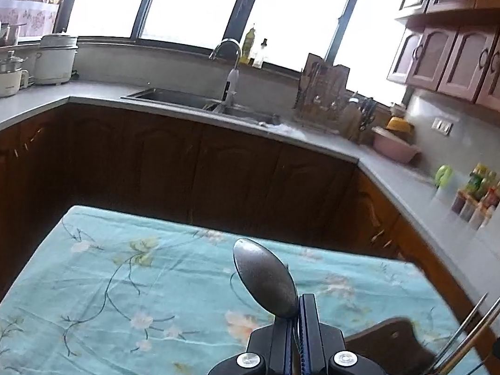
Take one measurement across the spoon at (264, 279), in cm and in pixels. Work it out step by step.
Real size ~ 1.8 cm
Endpoints: (250, 294), (282, 262)
Size in the image = sqrt((282 - 250)**2 + (294 - 262)**2) = 45 px
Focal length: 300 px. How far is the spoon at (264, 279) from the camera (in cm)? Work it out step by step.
Distance = focal length * real size / size in the image = 300 * 1.8 / 45 = 12.0 cm
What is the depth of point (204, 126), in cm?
120.3
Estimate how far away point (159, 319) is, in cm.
31.6
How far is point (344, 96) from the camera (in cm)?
166.2
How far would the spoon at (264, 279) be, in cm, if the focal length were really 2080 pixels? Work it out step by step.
Distance = focal length * real size / size in the image = 2080 * 1.8 / 45 = 83.2 cm
